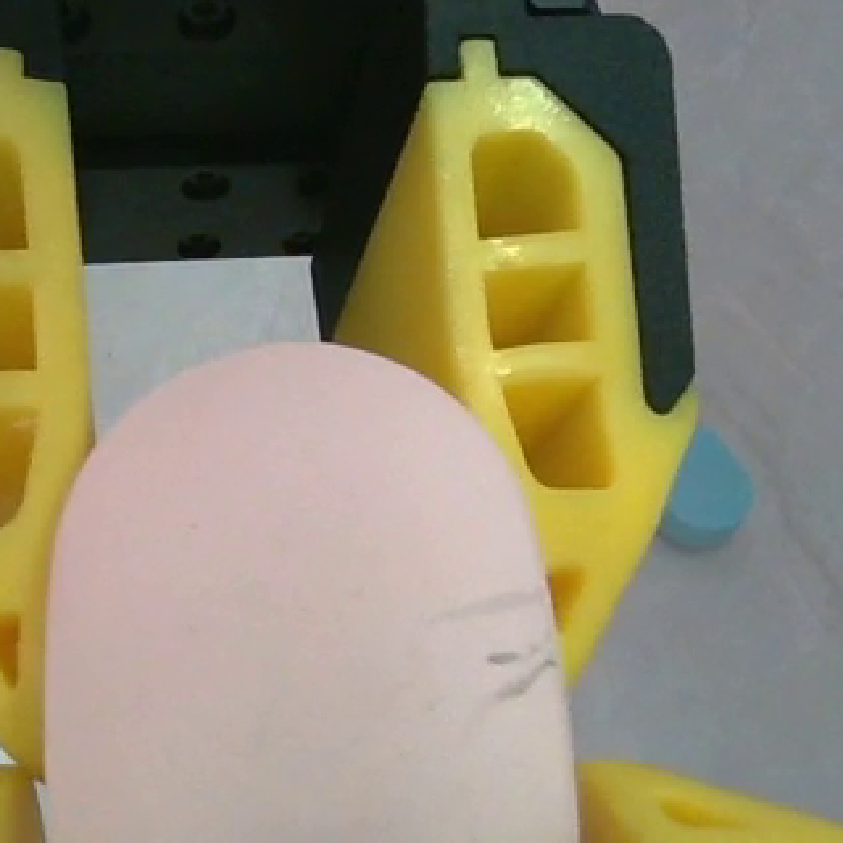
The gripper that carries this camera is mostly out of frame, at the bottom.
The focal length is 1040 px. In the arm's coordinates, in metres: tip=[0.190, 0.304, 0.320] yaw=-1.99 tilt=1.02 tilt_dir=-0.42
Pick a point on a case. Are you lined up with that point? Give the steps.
Case: at (299, 665)
Where the gripper would land if lowered vertically: (302, 820)
Gap right in the picture ≈ -0.001 m
Gap up in the picture ≈ 0.006 m
Picture right, in the arm's axes = (cos(yaw), sin(yaw)) = (cos(-1.99), sin(-1.99)) = (-0.407, -0.913)
Picture up, in the arm's axes = (-sin(yaw), cos(yaw)) = (0.913, -0.407)
Move = gap right × picture right + gap up × picture up = -0.001 × (-0.407, -0.913) + 0.006 × (0.913, -0.407) = (0.006, -0.002) m
New position = tip + move = (0.190, 0.304) + (0.006, -0.002) = (0.196, 0.302) m
Length of the move = √(0.006² + (-0.002)²) = 0.006 m
Lined up (within 0.02 m)? 0.006 < 0.02, so yes
